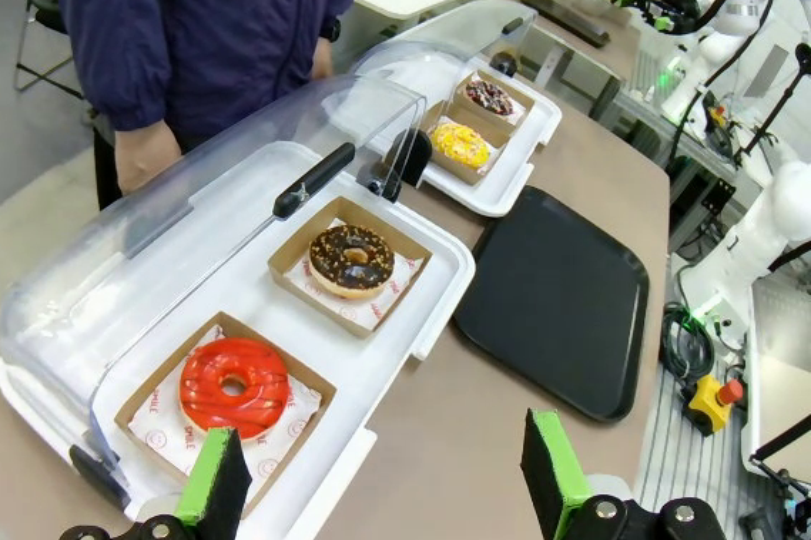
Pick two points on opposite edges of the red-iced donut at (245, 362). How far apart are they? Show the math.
True span ≈ 9.2 cm
Opposite edges: (181, 374), (287, 398)
Span in the image = sqrt((287 - 181)^2 + (398 - 374)^2) = 109 px
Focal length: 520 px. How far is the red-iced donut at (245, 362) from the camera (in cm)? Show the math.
Distance = focal length * true span / span in the image = 520 * 9.2 / 109 = 43.9 cm
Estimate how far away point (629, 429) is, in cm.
53.6
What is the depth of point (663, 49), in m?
2.111
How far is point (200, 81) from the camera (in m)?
0.576
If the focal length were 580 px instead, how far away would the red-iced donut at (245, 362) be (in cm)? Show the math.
Distance = focal length * true span / span in the image = 580 * 9.2 / 109 = 49.0 cm
